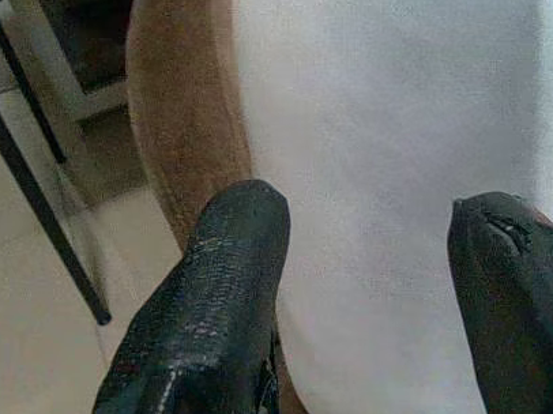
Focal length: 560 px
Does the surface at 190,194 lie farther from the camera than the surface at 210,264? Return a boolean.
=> true
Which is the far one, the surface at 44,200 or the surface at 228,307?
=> the surface at 44,200
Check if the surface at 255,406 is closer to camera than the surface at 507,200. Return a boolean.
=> true
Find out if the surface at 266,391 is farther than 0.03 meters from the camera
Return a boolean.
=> true
